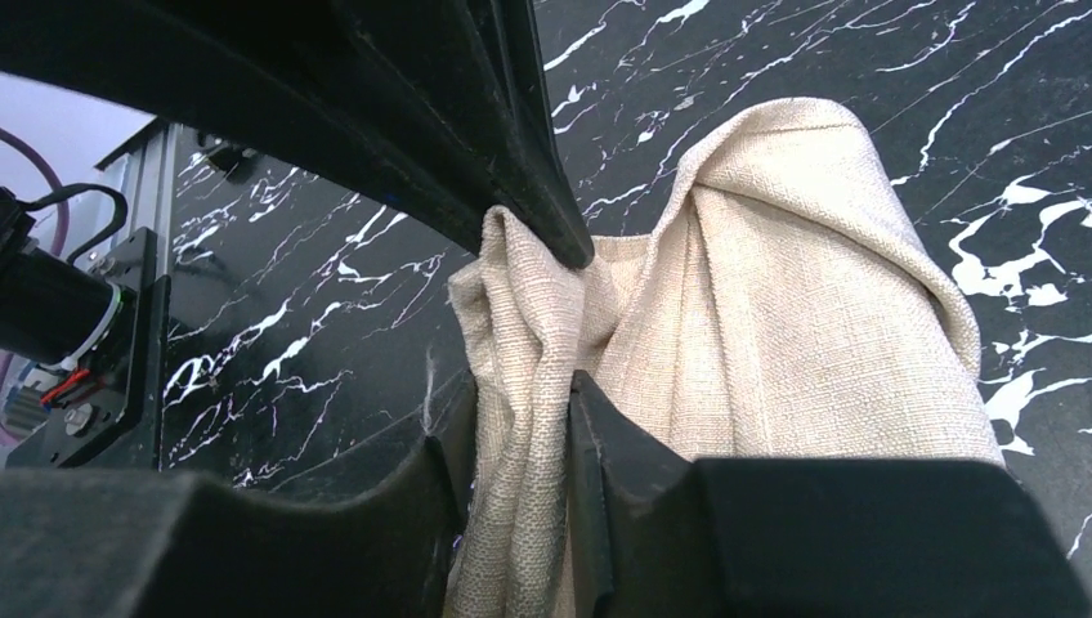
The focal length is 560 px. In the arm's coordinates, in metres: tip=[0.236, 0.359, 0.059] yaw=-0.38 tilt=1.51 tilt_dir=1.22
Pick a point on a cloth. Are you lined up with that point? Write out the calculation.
Cloth: at (768, 328)
Where the gripper would land if lowered straight down: (517, 380)
Offset right in the image ≈ 0.065 m
Offset up in the image ≈ 0.013 m
Image right, in the arm's axes = (cos(yaw), sin(yaw)) = (cos(-0.38), sin(-0.38)) = (0.929, -0.371)
Image up, in the arm's axes = (-sin(yaw), cos(yaw)) = (0.371, 0.929)
Move = offset right × image right + offset up × image up = 0.065 × (0.929, -0.371) + 0.013 × (0.371, 0.929) = (0.065, -0.012) m
New position = tip + move = (0.236, 0.359) + (0.065, -0.012) = (0.301, 0.347) m
Distance to move = √(0.065² + (-0.012)²) = 0.066 m
Lined up (within 0.02 m)? 0.066 ≥ 0.02, so no
